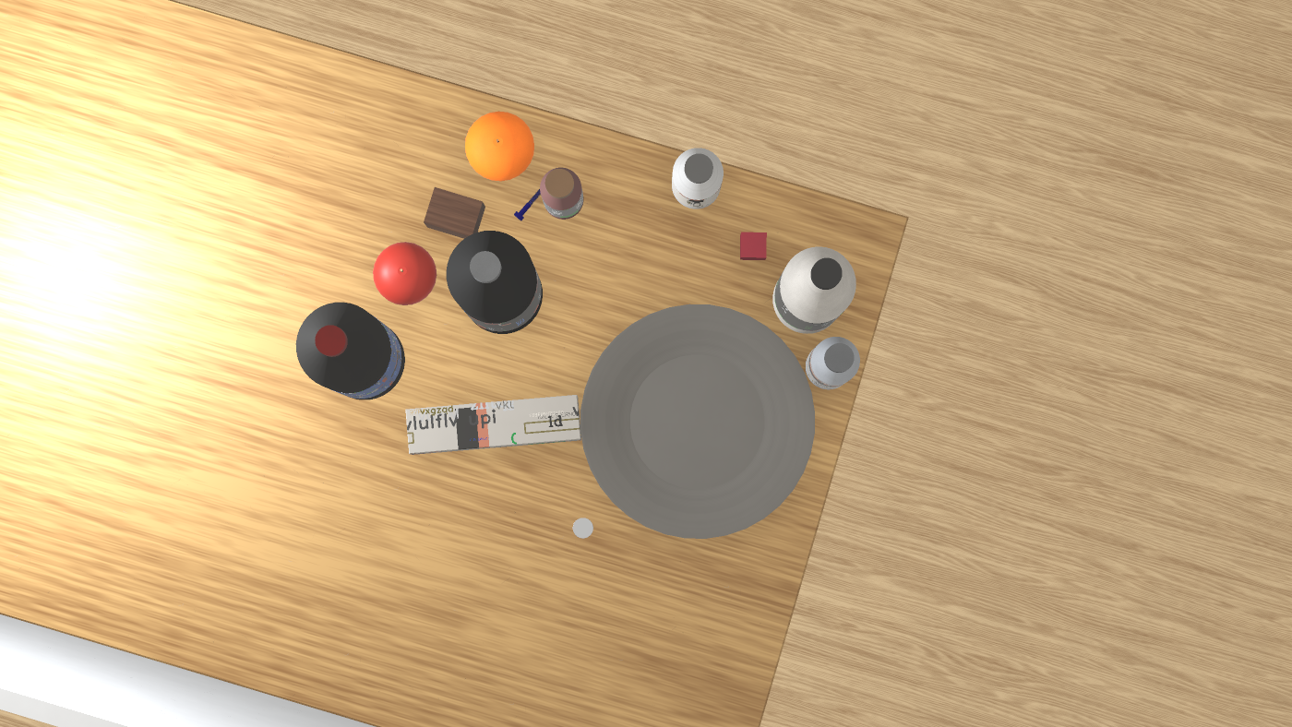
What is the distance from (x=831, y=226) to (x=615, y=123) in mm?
936

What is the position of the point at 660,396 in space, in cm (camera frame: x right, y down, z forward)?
(1.6, 3.6, 281.6)

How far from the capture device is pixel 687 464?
281.1 centimetres

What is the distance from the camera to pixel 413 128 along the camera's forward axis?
111.70 inches

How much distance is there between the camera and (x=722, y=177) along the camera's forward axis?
2.737 metres

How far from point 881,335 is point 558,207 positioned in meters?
1.062

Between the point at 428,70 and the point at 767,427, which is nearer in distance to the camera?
the point at 767,427

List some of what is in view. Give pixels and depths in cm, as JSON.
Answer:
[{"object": "box", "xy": [493, 424], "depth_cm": 277.9}, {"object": "block", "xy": [454, 213], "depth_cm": 278.2}]

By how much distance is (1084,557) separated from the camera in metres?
3.676

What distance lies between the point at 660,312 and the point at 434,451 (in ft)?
0.941

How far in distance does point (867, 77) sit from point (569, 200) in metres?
1.097

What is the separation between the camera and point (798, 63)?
371.8cm

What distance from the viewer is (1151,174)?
370.9cm

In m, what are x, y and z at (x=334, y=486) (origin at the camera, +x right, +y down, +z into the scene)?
(-0.339, 0.134, 2.814)

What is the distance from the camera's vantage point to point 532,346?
111.14 inches

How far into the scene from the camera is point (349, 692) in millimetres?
2800

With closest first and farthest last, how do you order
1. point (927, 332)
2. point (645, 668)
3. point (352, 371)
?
1. point (352, 371)
2. point (645, 668)
3. point (927, 332)

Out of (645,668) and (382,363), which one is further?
(645,668)
